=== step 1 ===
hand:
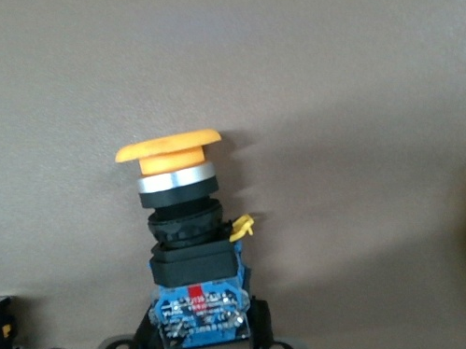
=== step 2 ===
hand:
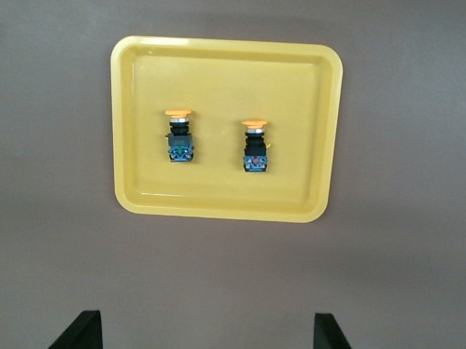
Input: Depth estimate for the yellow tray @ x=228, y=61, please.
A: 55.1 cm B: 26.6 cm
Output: A
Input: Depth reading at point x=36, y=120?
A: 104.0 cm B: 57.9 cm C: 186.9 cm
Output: B
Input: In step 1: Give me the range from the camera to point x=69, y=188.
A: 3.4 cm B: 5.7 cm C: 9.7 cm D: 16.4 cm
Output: D
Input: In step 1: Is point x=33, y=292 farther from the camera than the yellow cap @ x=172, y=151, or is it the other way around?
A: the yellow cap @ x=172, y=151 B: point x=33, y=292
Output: B
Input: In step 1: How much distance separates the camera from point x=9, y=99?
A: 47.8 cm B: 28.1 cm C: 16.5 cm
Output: C
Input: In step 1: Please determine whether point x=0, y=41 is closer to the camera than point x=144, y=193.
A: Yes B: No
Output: B
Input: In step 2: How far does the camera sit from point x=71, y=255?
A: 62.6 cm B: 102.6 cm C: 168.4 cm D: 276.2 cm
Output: A
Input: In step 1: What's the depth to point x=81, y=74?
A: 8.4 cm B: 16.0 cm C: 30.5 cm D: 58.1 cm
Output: B
